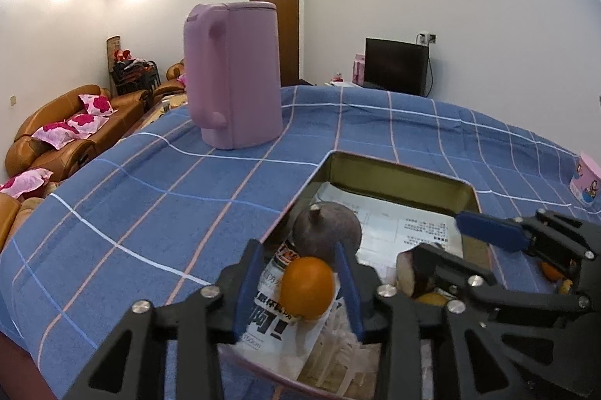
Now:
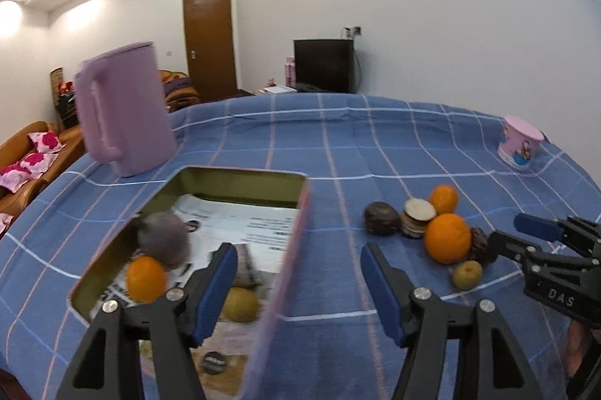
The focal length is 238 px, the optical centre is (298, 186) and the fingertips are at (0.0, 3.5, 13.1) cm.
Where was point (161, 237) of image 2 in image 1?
[341, 235]
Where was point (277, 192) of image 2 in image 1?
[433, 195]
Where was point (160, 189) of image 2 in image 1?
[315, 173]
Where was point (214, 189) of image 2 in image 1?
[360, 181]
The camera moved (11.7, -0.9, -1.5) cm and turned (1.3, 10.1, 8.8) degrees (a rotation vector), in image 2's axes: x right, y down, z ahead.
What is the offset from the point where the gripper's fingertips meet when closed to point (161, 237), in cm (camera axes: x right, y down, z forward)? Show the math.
In image 1: (341, 235)
Lens distortion: too large to triangulate
Depth by eye ~ 16.5 cm
Right of the camera ~ -10.9 cm
Down from the camera ~ 4.1 cm
Offset = (right, down, depth) - fingertips = (-10.9, 4.1, 16.5) - (0.0, 3.5, 13.1) = (-10.9, 0.6, 3.4) cm
Between the fingers? no
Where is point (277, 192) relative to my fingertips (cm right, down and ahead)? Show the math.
In image 1: (433, 195)
Lens distortion: too large to triangulate
Depth by eye ~ 24.3 cm
Right of the camera = (x - centre x) * depth / focal length = (277 - 298) * 24.3 / 238 = -2.1 cm
Down from the camera = (y - centre y) * depth / focal length = (192 - 186) * 24.3 / 238 = 0.6 cm
Offset = (right, down, depth) - fingertips = (-2.1, 0.6, 24.3) - (0.0, 3.5, 13.1) = (-2.1, -2.9, 11.2) cm
Between the fingers? no
